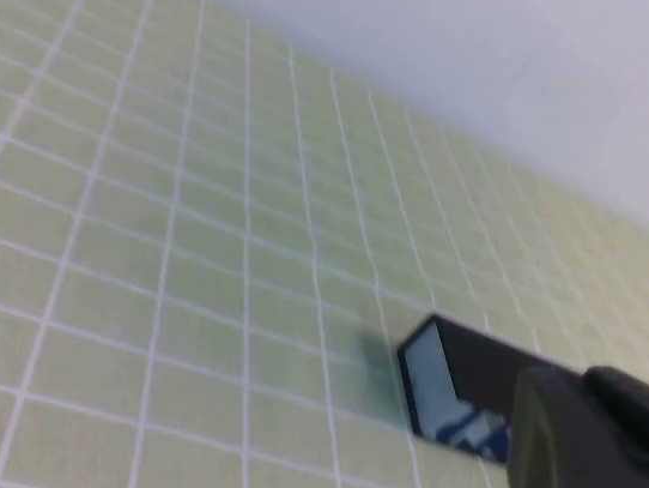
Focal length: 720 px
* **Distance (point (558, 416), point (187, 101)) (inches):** 19.8
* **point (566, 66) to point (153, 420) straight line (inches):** 25.2
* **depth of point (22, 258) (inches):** 13.2
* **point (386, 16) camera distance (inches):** 29.6
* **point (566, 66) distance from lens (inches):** 31.0
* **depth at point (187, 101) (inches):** 21.8
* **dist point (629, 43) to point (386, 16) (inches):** 10.0
